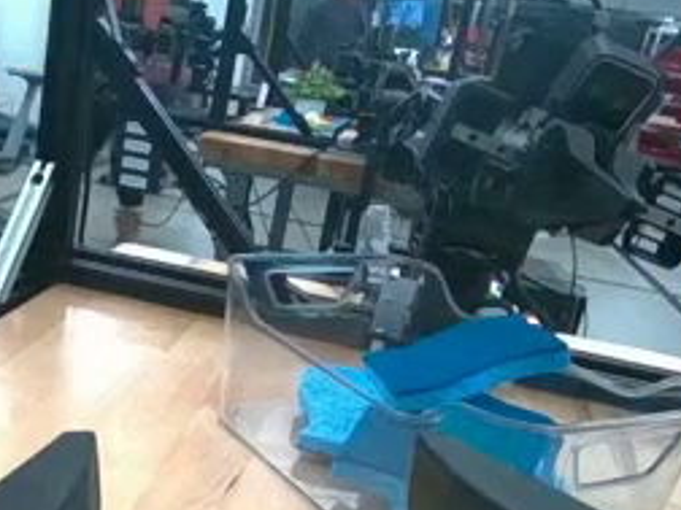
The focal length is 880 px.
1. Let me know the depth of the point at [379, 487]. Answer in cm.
roughly 47.3cm
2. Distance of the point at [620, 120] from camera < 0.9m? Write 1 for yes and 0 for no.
1
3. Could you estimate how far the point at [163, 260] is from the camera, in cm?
roughly 82.7cm
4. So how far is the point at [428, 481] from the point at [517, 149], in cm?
roughly 48.9cm
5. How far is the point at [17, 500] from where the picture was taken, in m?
roughly 0.079m
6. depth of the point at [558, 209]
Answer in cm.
roughly 57.8cm
